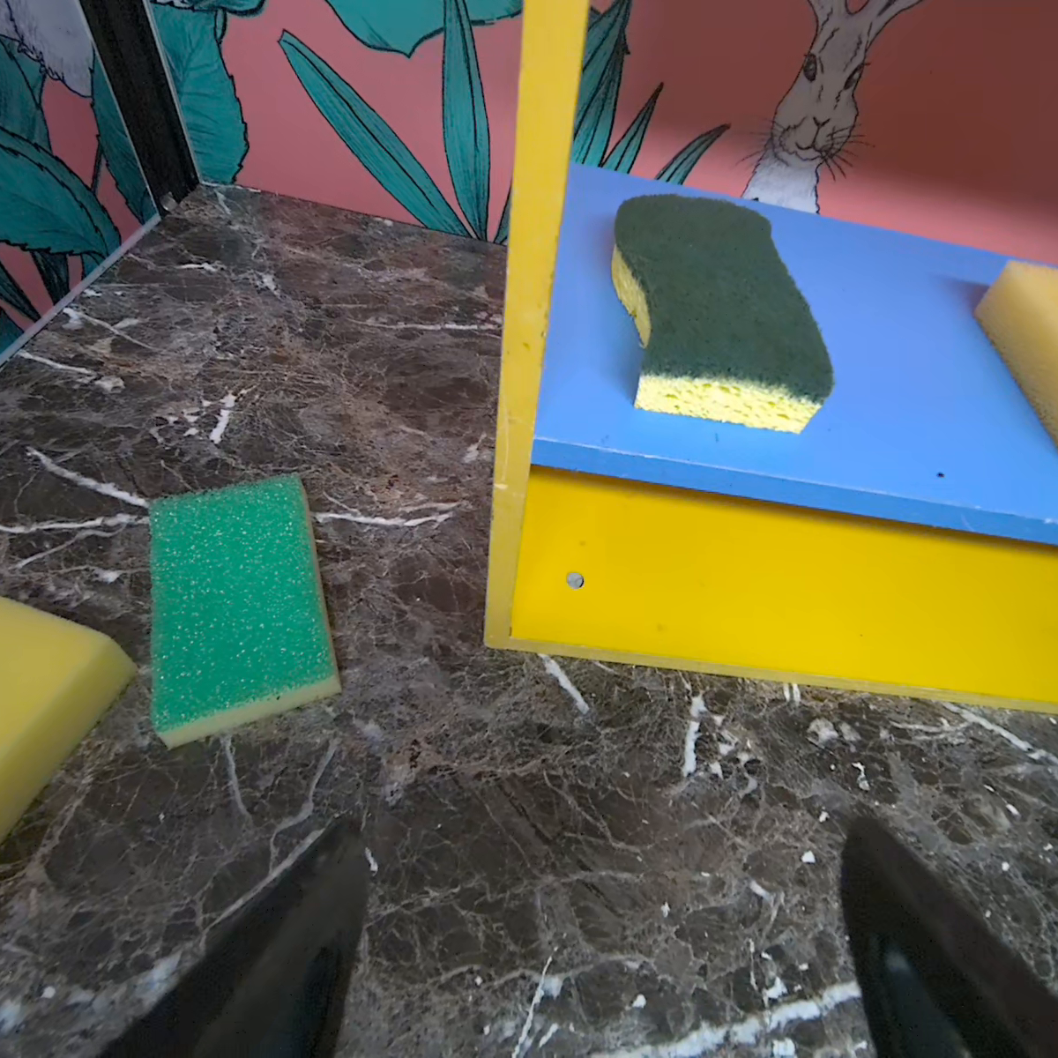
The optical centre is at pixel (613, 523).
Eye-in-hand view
[request] quick one: x, y, z of the bright green sponge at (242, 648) from the camera in cm? axes x right, y up, z backward.
[reply] (-15.7, -5.7, -26.3)
